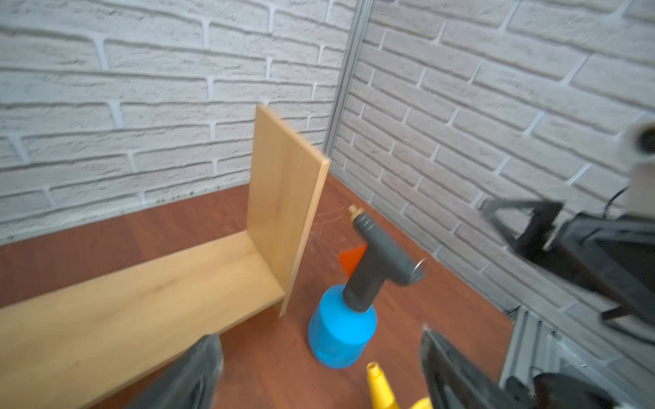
1. Tell me the sideways offset of the yellow watering can @ (380,394) relative to the end effector. Roughly is fine.
Right 3 inches
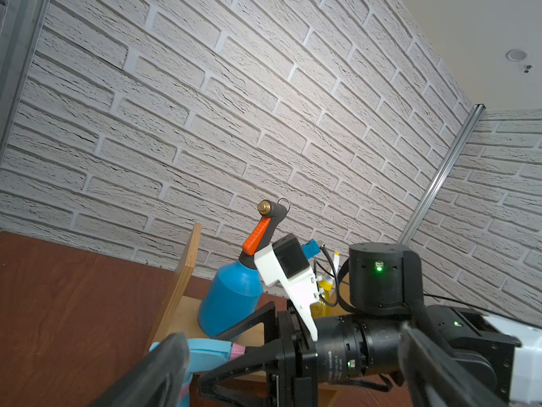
2. Tell me the sideways offset of the blue pressure sprayer @ (229,303) relative to the end effector. Roughly is fine.
Left 4 inches
